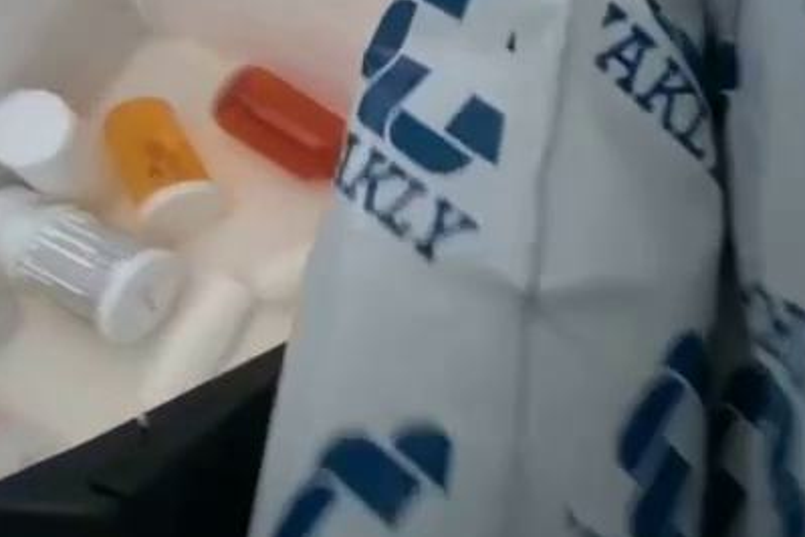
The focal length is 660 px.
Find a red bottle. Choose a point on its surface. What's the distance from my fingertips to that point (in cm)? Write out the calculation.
Where the fingertips would meet: at (510, 370), depth ~ 11.0 cm
Red bottle: at (285, 120), depth ~ 36.4 cm
Ahead = object depth - fingertip depth = 36.4 - 11.0 = 25.4 cm
Right of the fingertips ~ -10.2 cm
Down from the fingertips ~ -9.5 cm
Total distance = sqrt(ahead**2 + right**2 + down**2) = sqrt(25.4**2 + (-10.2)**2 + (-9.5)**2) = 29.0 cm
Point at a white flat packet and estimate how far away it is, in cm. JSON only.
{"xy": [565, 271], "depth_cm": 6.5}
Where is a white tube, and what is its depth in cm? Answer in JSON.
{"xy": [212, 319], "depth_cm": 33.7}
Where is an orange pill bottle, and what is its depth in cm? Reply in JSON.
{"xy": [158, 160], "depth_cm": 35.1}
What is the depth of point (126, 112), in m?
0.354
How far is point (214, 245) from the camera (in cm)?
35.7
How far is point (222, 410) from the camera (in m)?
0.078
